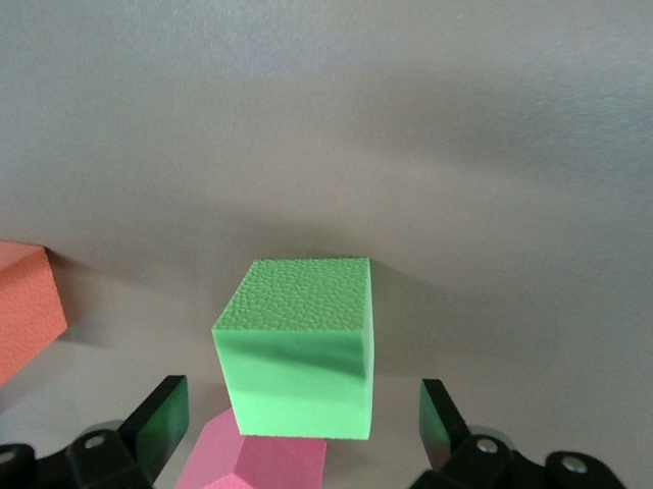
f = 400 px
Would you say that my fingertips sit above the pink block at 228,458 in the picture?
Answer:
Yes.
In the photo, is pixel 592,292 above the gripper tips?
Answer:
Yes.
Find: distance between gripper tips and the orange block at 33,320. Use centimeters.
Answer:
Estimated at 17 centimeters.
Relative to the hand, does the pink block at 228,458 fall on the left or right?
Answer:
Going by the photo, left.
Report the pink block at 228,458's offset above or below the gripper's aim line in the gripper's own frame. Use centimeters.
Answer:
Move the gripper 6 centimeters down.
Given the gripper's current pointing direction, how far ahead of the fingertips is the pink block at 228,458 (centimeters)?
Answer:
Around 4 centimeters to go.
